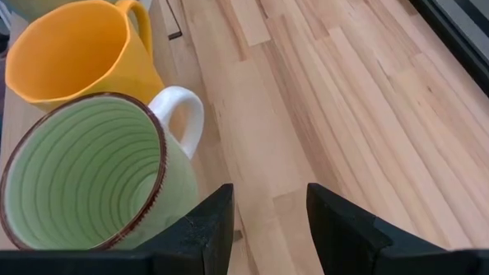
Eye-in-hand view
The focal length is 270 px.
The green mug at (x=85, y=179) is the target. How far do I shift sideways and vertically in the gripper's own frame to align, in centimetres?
left 11.7 cm, then down 2.4 cm
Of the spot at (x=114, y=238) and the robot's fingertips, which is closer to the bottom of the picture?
the spot at (x=114, y=238)
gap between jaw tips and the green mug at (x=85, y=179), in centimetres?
13.3 cm
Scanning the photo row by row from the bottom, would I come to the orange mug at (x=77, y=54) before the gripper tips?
no
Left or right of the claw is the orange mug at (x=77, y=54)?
left
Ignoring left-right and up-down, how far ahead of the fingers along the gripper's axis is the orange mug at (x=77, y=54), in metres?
0.130 m
